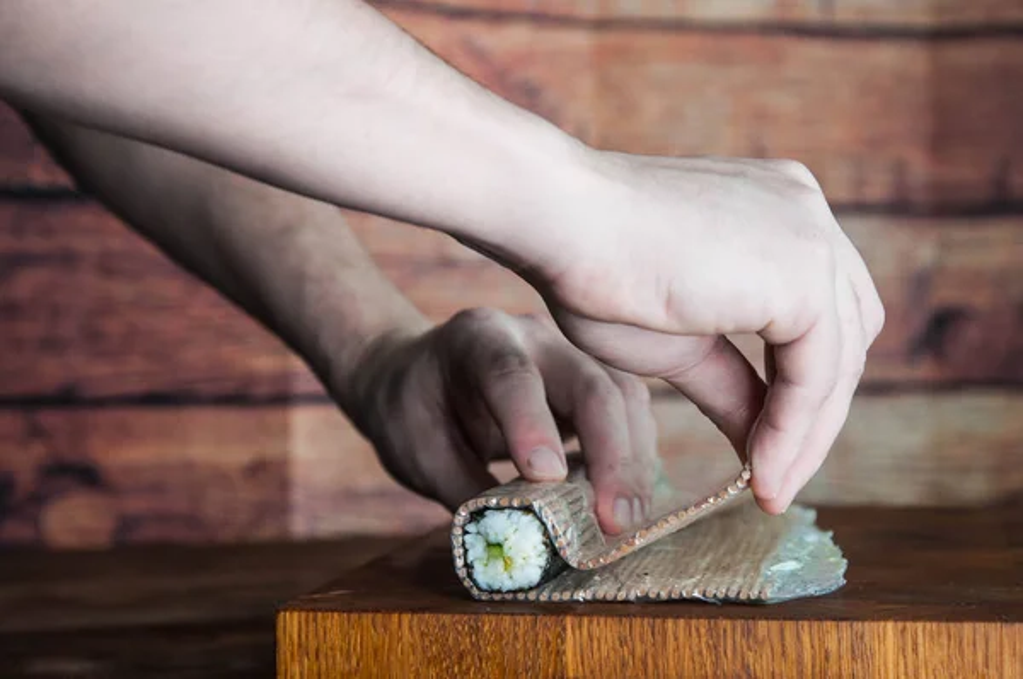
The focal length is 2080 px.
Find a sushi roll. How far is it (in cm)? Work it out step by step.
Position in the image: (508, 551)
Edge pixels: (466, 534), (560, 570)
Apparent size = sqrt((560 - 466)^2 + (570 - 534)^2) = 101 px
Actual size ≈ 3.6 cm
Depth = focal length * actual size / apparent size = 2080 * 3.6 / 101 = 74.1 cm
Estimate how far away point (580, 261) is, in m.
0.681
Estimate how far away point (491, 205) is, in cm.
66.8
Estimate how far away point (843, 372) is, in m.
0.731
